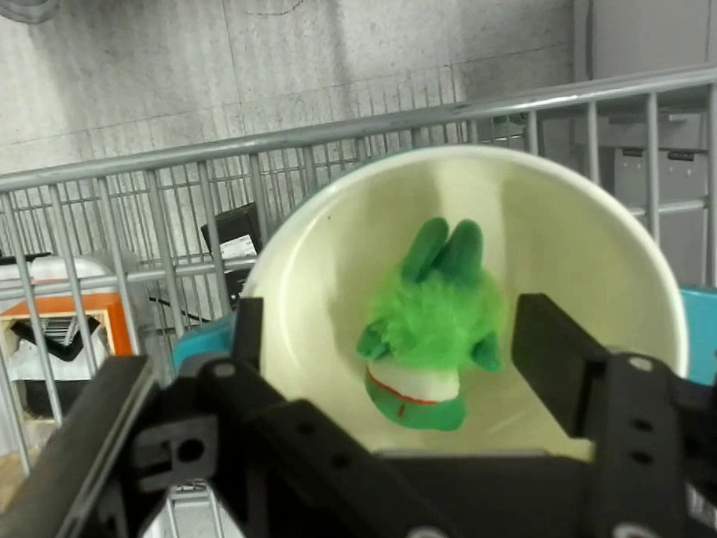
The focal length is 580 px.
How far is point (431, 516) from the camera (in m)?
0.07
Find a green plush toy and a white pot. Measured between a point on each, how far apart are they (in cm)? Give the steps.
Green plush toy: pixel (439, 320), depth ~ 18.9 cm
White pot: pixel (575, 217), depth ~ 17.5 cm
Offset across the image ~ 5.0 cm
Depth offset = 18.9 - 17.5 = 1.4 cm
Distance = sqrt(offset across the image**2 + depth offset**2) = sqrt(5.0**2 + 1.4**2) = 5.2 cm
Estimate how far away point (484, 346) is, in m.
0.19
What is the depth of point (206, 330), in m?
0.19
